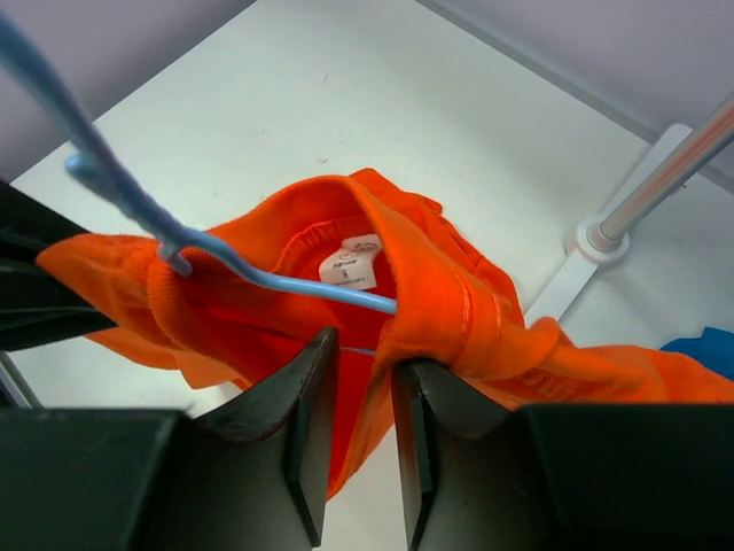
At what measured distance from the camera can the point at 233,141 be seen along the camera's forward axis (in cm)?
58.3

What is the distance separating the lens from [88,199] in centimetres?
56.3

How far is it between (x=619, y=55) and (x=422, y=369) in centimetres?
58.1

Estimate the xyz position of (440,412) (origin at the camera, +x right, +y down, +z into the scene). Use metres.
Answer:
(0.013, 0.023, 0.076)

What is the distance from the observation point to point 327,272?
160mm

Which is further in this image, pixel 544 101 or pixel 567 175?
pixel 544 101

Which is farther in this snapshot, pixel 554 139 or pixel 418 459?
pixel 554 139

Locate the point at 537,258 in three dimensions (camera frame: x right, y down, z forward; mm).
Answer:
(192, -16, 498)

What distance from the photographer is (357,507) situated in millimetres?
418

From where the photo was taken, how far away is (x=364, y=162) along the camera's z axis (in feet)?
1.832

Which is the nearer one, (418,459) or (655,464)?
(655,464)

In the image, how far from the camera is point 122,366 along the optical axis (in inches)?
18.96

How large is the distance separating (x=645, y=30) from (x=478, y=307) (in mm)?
534

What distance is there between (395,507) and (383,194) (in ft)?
1.078

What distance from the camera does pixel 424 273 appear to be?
0.117m

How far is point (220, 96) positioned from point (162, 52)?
0.435ft

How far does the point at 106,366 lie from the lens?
0.482 metres

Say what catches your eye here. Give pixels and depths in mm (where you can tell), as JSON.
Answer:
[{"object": "t-shirt", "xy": [470, 310], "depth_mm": 117}, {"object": "white label", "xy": [350, 266]}]
